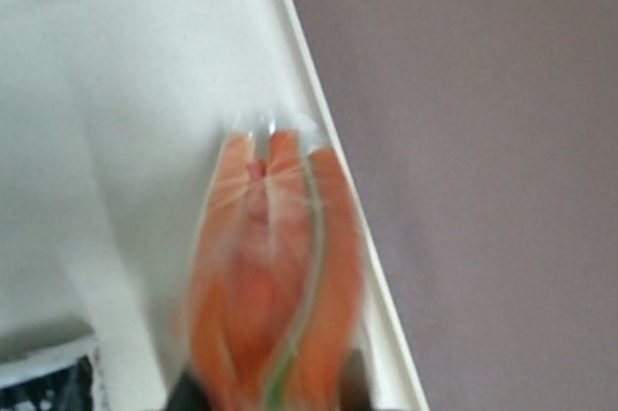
the tray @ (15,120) horizontal side vs hand ... left
axial distance tip to the tray ... 8.4 cm
